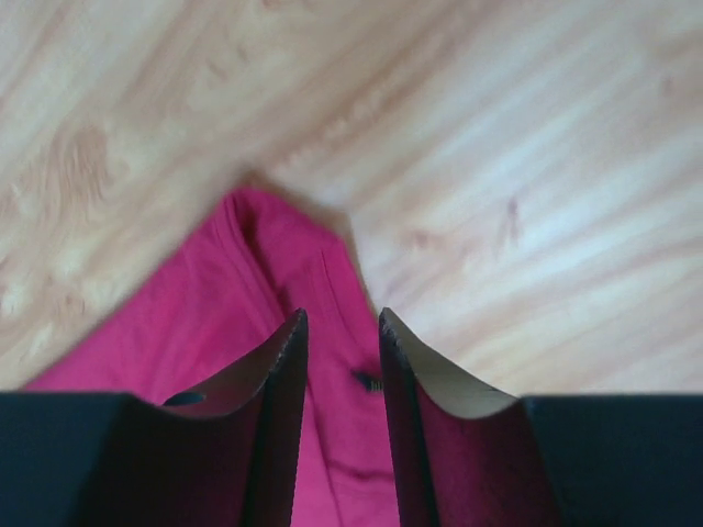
Distance, the surface at 543,392 to the surface at 224,272, in inches? Tell me briefly. About 6.6 inches apart.
Camera distance of the surface at 553,20, in inches? Answer in a sentence. The depth is 5.9 inches.
Tell me how far into the scene the surface at 344,405 sits, measured from the camera. I need it in inches. Tell me briefly. About 9.0 inches from the camera.
How far back from the lens is the surface at 543,392, in inches? Tell me briefly. 8.3 inches.
At what distance from the camera does the surface at 259,267 appear, in inches? Tell me briefly. Somewhere near 7.7 inches.
What is the distance between the camera and the surface at 224,272, in inches? Answer in a sentence. It's roughly 7.9 inches from the lens.
